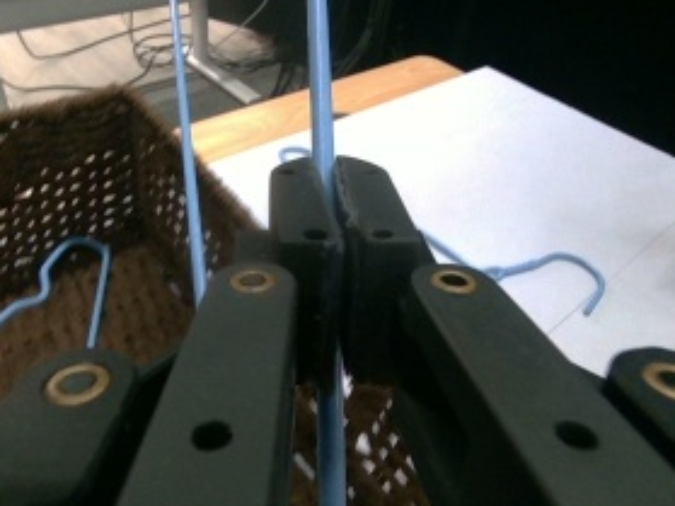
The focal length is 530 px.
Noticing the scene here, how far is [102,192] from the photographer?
350 mm

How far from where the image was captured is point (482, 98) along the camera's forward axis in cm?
65.2

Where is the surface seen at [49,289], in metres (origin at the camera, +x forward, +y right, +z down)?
(0.333, -0.192, 0.024)

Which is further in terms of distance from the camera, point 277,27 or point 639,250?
point 277,27

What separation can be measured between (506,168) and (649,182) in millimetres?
149

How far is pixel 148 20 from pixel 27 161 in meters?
2.28

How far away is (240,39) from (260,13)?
0.520 feet

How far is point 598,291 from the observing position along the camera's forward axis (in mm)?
428

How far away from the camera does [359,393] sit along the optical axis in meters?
0.23

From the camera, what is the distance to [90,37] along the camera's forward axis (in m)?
2.07

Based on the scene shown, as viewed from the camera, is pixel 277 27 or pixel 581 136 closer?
pixel 581 136

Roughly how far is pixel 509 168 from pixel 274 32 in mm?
1739

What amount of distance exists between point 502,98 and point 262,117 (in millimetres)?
295

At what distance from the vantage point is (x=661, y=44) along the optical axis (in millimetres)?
1176

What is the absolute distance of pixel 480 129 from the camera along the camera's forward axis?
0.59 meters

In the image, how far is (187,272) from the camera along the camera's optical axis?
33.4 cm

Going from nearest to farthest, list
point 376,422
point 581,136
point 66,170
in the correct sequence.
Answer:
1. point 376,422
2. point 66,170
3. point 581,136

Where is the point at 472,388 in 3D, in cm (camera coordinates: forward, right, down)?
(6.0, 1.5, 1.5)

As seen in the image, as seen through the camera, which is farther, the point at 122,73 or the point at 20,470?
the point at 122,73

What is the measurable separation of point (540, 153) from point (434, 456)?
0.56 metres

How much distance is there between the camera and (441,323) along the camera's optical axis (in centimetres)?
7.0

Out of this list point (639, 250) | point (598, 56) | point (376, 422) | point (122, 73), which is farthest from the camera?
point (122, 73)

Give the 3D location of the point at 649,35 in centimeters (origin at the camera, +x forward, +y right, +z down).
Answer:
(118.5, 66.6, -46.8)
